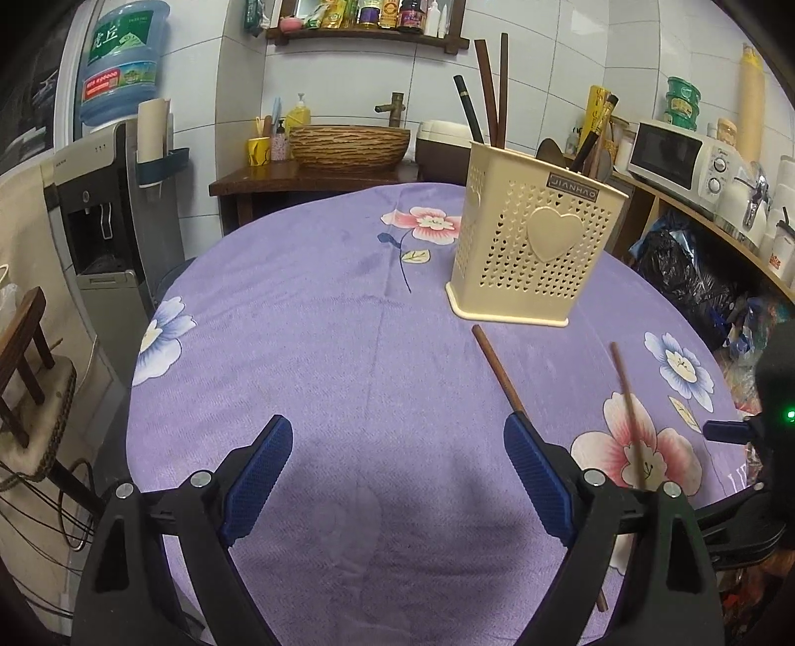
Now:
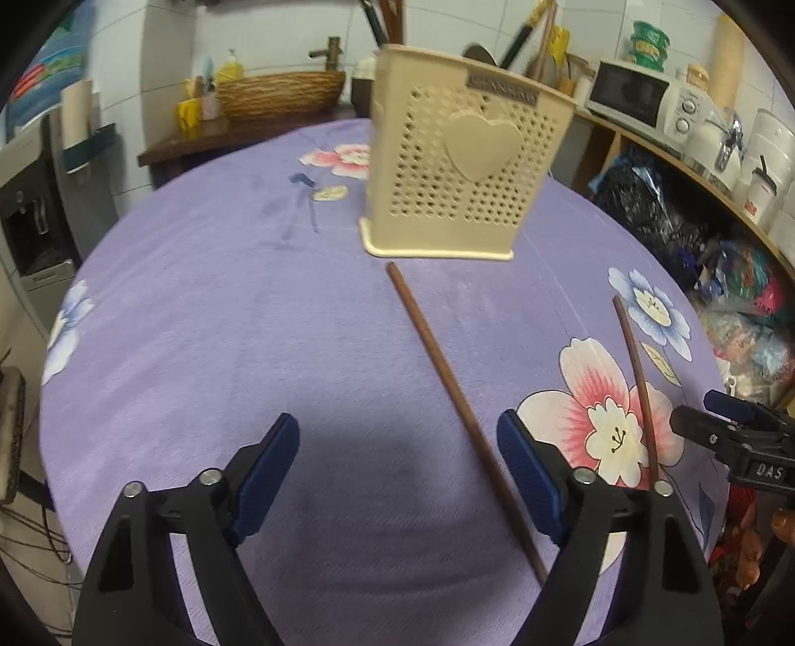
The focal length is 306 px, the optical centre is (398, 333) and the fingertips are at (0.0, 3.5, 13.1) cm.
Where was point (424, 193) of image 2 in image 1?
[507, 269]
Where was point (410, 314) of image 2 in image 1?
[493, 368]
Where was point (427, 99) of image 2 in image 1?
[518, 195]
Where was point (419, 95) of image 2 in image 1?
[512, 192]
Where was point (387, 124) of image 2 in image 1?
[484, 213]
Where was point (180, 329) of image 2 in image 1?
[298, 360]
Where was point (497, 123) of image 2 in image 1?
[566, 216]
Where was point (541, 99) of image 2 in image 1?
[600, 195]
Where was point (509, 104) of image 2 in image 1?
[576, 200]
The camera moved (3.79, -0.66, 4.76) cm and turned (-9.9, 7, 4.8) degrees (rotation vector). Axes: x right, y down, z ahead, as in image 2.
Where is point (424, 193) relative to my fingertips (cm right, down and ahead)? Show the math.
Same point in image 1: (507, 269)
Lens distortion: too large to triangulate
Depth by eye ≈ 19.2 cm
Right of the camera ≈ 1.8 cm
Down from the camera ≈ -9.6 cm
Offset = (right, down, depth) − fingertips = (1.8, -9.6, 19.2) − (0.0, 3.5, 13.1) = (1.8, -13.1, 6.1) cm
Would closing now pinch that exact spot? no
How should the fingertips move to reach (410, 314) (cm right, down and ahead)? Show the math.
Same point in image 1: (493, 368)
Lens distortion: too large to triangulate
Depth by eye ≈ 18.7 cm
Right of the camera = (x − centre x) × depth / focal length = (410 − 398) × 18.7 / 306 = 0.7 cm
Down from the camera = (y − centre y) × depth / focal length = (314 − 333) × 18.7 / 306 = -1.2 cm
Offset = (right, down, depth) − fingertips = (0.7, -1.2, 18.7) − (0.0, 3.5, 13.1) = (0.7, -4.7, 5.6) cm
Would closing now pinch that exact spot? no
